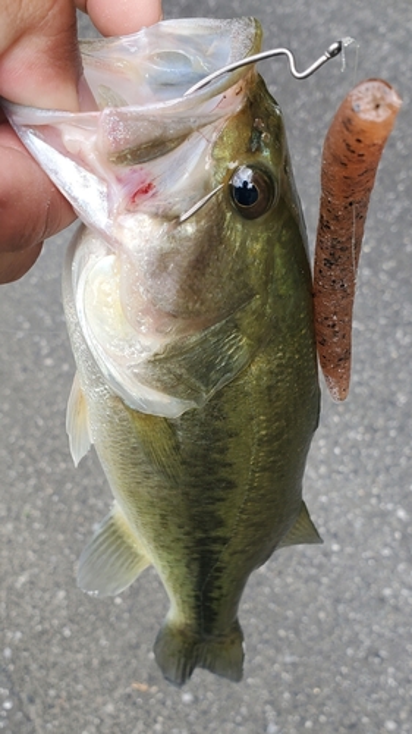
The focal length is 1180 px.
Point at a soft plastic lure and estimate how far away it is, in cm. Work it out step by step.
Location: (346, 217)
Opposite edges: (332, 394), (370, 80)
Size in pixels = √((370 - 332)² + (394 - 80)²) = 316 px
Actual size ≈ 7.9 cm
Depth = focal length × actual size / size in pixels = 1180 × 7.9 / 316 = 29.5 cm
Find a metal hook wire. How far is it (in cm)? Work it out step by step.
Location: (270, 55)
Opposite edges: (184, 94), (352, 40)
Size in pixels = √((352 - 184)² + (94 - 40)²) = 176 px
Actual size ≈ 4.2 cm
Depth = focal length × actual size / size in pixels = 1180 × 4.2 / 176 = 28.2 cm
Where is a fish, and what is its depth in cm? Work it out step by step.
Location: (186, 323)
Opposite edges: (163, 24), (210, 670)
Size in pixels = √((210 - 163)² + (670 - 24)²) = 648 px
Actual size ≈ 18.4 cm
Depth = focal length × actual size / size in pixels = 1180 × 18.4 / 648 = 33.5 cm
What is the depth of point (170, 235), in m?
0.32
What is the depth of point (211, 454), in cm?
35.5
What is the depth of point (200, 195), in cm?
31.7
